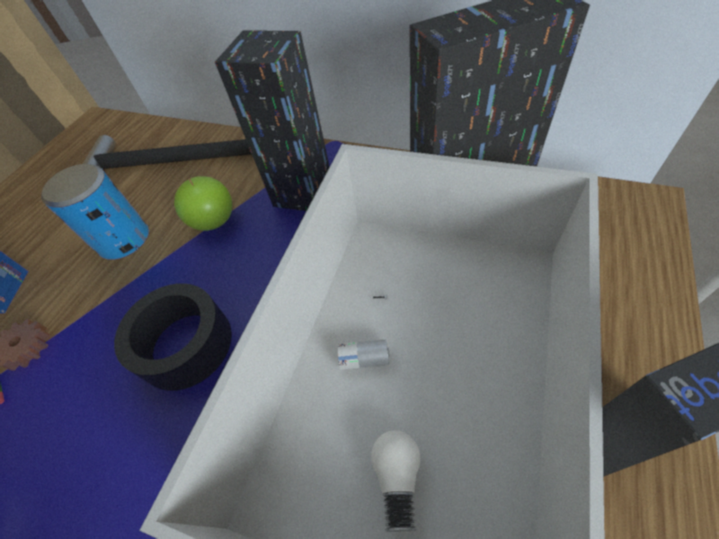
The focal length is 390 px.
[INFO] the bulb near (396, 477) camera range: 32cm
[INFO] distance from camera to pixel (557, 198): 40cm
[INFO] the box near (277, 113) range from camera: 43cm
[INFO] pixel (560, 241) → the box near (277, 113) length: 34cm
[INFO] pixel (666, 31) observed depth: 49cm
